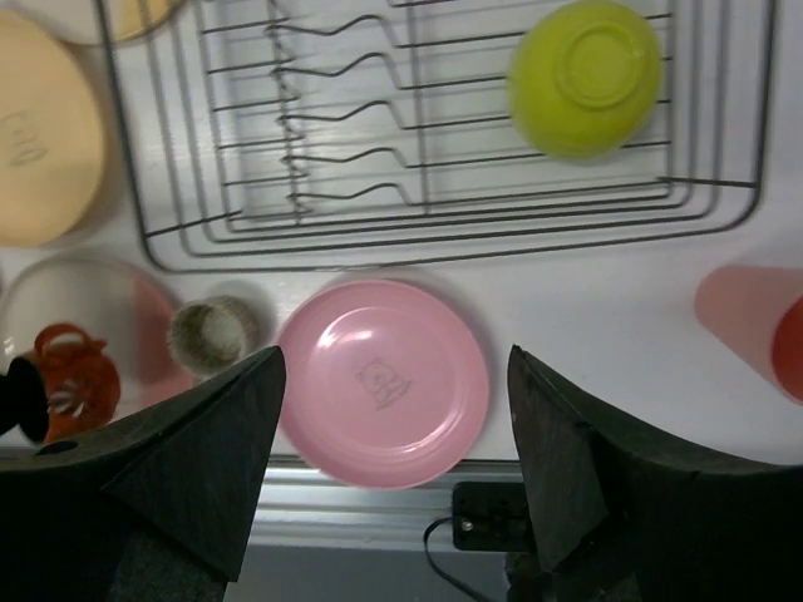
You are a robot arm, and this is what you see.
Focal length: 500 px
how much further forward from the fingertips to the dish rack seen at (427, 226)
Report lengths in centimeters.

24.0 cm

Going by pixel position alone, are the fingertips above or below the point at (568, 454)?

above

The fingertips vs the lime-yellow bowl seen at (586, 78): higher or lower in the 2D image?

lower

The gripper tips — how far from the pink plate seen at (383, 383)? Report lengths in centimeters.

31.6 cm

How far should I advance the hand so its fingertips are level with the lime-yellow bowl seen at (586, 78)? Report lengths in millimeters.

236 mm

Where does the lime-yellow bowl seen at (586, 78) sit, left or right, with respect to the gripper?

right

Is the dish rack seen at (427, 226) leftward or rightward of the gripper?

right

